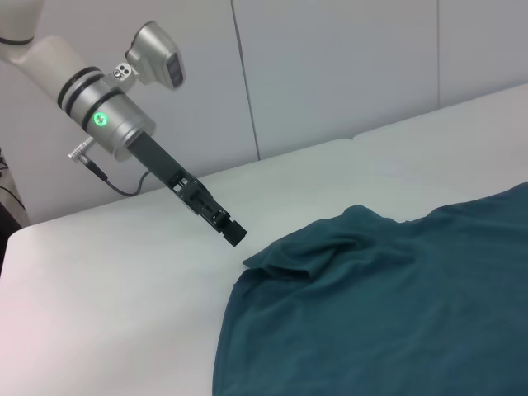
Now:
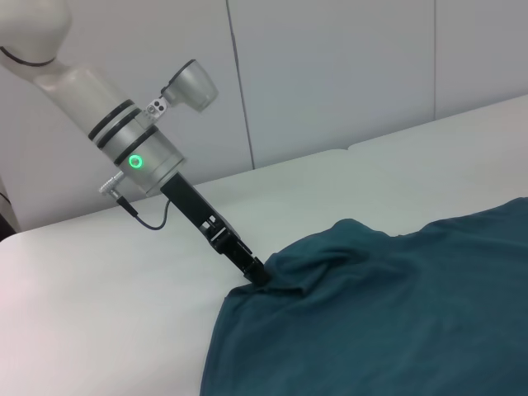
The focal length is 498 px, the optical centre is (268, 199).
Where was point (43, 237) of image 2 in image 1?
[52, 229]
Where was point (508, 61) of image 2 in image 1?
[511, 50]
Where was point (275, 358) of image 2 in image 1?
[285, 340]
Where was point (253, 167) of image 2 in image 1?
[259, 159]
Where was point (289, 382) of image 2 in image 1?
[300, 362]
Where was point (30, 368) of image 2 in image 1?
[44, 353]
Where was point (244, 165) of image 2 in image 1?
[249, 156]
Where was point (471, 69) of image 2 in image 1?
[475, 58]
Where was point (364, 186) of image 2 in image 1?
[369, 174]
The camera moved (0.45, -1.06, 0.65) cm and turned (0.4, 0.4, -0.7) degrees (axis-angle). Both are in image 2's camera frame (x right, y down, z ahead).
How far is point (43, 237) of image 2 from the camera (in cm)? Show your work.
In image 1: (52, 229)
Lens distortion: small
Without the rotation = (52, 229) rotated by (-0.4, -0.4, 0.7) degrees = (47, 230)
Disparity in y = 230 − 237 = -7 px, too small to triangulate
Depth ≈ 76.1 cm
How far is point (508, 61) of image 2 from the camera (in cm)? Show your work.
In image 1: (511, 50)
Lens distortion: small
Without the rotation = (511, 50) rotated by (-0.4, -0.4, 0.7) degrees = (508, 57)
Disparity in y = 57 − 61 = -4 px, too small to triangulate
Depth ≈ 102.6 cm
